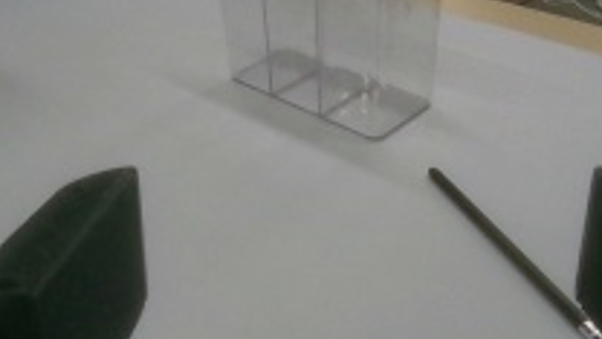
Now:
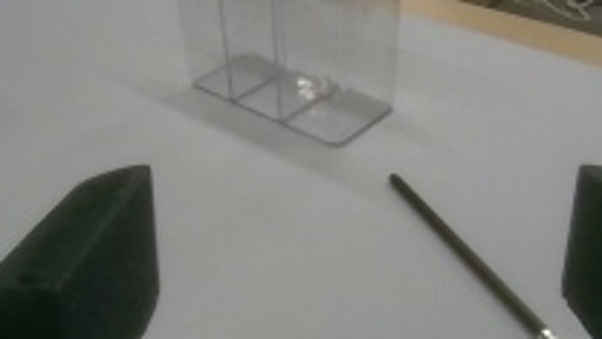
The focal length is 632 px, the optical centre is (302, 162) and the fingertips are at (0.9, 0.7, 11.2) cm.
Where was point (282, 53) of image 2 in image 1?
[323, 49]
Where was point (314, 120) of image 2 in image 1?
[353, 114]
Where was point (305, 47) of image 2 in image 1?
[346, 43]
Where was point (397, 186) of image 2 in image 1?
[437, 180]
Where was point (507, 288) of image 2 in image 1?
[550, 282]
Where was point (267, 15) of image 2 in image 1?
[310, 11]
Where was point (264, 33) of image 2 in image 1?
[306, 29]
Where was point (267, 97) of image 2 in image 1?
[307, 91]
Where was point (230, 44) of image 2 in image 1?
[271, 40]
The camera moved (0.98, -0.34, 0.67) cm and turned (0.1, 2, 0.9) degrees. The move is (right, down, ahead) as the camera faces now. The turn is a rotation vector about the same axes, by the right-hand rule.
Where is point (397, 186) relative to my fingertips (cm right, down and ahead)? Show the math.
In image 1: (437, 180)
Lens distortion: small
Corrected for the turn = (437, 180) rotated by (-0.1, -2, -0.9) degrees = (414, 179)
Parallax in x = 414 - 397 = 17 px
Pixels from centre = 414 - 302 = 112 px
Depth = (focal length * move right - pixels from centre * move ahead) / parallax = (632 * 0.98 - 112 * 0.67) / 17 = (619.36 - 75.04) / 17 = 544.32 / 17 = 32.0 cm
Right of the camera = (x - centre x) * depth / focal length = (397 - 302) * 32.0 / 632 = 4.8 cm
Down from the camera = (y - centre y) * depth / focal length = (186 - 162) * 32.0 / 632 = 1.2 cm
From the fingertips = (right, down, depth) - fingertips = (4.8, 1.2, 32.0) - (0.9, 0.7, 11.2) = (3.9, 0.5, 20.8) cm
Would the fingertips close on that exact spot? no
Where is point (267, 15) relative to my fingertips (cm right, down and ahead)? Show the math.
In image 1: (310, 11)
Lens distortion: small
Corrected for the turn = (310, 11) rotated by (-0.1, -2, -0.9) degrees = (286, 12)
Parallax in x = 286 - 267 = 19 px
Pixels from centre = 286 - 302 = -16 px
Depth = (focal length * move right - pixels from centre * move ahead) / parallax = (632 * 0.98 - (-16) * 0.67) / 19 = (619.36 - (-10.72)) / 19 = 630.08 / 19 = 33.2 cm
Right of the camera = (x - centre x) * depth / focal length = (267 - 302) * 33.2 / 632 = -1.8 cm
Down from the camera = (y - centre y) * depth / focal length = (15 - 162) * 33.2 / 632 = -7.7 cm
From the fingertips = (right, down, depth) - fingertips = (-1.8, -7.7, 33.2) - (0.9, 0.7, 11.2) = (-2.7, -8.4, 22.0) cm
Would the fingertips close on that exact spot? no
